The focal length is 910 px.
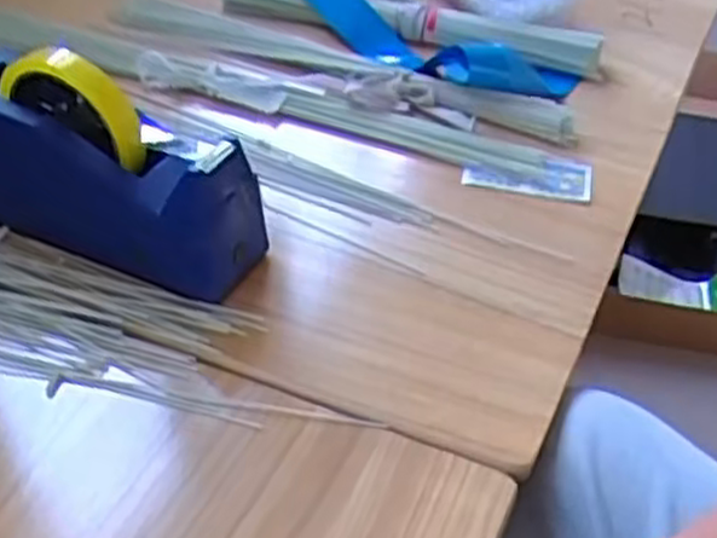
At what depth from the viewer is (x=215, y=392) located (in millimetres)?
554

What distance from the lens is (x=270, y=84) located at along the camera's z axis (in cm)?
79.5

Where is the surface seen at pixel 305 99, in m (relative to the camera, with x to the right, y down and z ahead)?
(-0.043, -0.139, 0.771)

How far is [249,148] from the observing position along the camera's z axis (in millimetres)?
728

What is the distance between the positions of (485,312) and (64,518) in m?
0.28

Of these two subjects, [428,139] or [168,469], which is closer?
[168,469]

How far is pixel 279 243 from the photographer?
64.6cm

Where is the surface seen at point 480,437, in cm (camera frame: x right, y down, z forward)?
(7.1, 9.8, 52.1)

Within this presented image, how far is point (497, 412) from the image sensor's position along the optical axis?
1.755ft

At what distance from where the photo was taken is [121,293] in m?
0.60

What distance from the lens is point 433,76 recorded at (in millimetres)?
780

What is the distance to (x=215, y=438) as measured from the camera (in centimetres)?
53.0

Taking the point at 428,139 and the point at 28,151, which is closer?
the point at 28,151

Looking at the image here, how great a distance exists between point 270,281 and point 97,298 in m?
0.11

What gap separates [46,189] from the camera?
1.946ft

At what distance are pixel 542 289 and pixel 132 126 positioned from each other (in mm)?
281

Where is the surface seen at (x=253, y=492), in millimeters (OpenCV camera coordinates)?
(-58, 124, 509)

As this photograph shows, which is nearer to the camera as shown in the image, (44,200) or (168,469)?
(168,469)

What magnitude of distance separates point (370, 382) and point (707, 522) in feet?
0.81

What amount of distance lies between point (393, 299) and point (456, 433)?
118mm

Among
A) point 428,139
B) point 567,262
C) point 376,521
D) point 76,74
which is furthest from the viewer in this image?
point 428,139

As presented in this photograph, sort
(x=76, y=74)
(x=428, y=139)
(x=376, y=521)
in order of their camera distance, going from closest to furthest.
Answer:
(x=376, y=521)
(x=76, y=74)
(x=428, y=139)

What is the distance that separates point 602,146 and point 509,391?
0.27 meters
